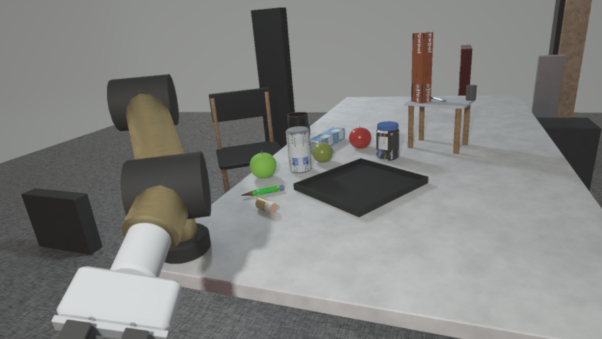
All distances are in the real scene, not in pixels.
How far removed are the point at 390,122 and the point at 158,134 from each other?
0.81 metres

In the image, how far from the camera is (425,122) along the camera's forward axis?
5.086 feet

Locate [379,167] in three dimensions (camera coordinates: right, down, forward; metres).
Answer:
(0.220, -0.005, 1.105)

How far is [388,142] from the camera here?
1145 millimetres

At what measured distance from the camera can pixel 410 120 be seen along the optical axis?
123.1 centimetres

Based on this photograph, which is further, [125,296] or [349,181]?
[349,181]

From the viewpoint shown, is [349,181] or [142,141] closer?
[142,141]

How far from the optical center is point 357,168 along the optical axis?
112.2 cm

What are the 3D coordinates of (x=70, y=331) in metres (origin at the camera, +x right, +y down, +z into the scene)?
(-0.185, 0.131, 0.319)

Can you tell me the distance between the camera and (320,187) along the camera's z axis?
3.317 ft

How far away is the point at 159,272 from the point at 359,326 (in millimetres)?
1513

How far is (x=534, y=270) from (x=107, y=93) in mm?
712

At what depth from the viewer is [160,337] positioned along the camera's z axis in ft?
1.12

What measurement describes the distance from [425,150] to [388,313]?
75.2 cm

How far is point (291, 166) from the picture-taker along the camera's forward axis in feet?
3.71

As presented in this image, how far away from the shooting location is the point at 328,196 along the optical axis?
95.7 centimetres

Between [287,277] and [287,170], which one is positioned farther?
[287,170]
